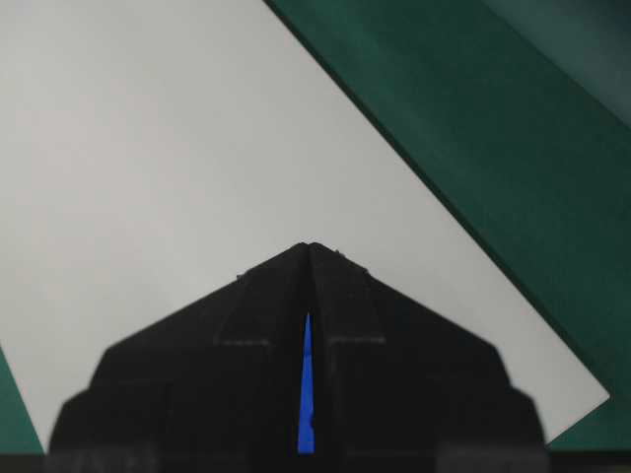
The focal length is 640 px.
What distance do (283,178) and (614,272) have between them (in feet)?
0.56

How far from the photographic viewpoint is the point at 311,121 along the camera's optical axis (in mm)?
363

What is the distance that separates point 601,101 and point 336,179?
14.8 centimetres

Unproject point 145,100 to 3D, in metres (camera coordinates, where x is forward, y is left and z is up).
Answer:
(0.391, 0.101, 0.089)

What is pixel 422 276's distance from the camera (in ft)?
1.02

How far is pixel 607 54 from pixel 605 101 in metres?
0.03

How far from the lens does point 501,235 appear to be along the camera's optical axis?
31.6 cm

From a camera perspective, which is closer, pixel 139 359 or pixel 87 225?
pixel 139 359

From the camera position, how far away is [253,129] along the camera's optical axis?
0.37 m

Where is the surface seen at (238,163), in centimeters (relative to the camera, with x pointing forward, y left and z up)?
(35.8, 4.1, 4.6)

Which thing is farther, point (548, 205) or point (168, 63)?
point (168, 63)

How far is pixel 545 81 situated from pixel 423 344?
30.6 cm

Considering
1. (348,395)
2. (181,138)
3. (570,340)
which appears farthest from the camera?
(181,138)

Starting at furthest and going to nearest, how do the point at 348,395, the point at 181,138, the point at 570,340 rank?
the point at 181,138 > the point at 570,340 > the point at 348,395

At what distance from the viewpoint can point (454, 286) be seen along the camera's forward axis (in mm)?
305

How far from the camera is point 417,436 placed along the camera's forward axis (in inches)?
2.71

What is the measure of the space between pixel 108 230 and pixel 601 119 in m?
0.27

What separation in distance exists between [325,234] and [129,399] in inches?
10.20

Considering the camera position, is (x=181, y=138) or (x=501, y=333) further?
(x=181, y=138)

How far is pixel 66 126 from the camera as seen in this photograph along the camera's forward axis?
39.0 cm

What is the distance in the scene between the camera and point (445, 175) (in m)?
0.34

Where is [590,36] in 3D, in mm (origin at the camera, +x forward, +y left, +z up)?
(357, -155, 117)

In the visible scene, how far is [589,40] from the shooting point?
1.168 feet
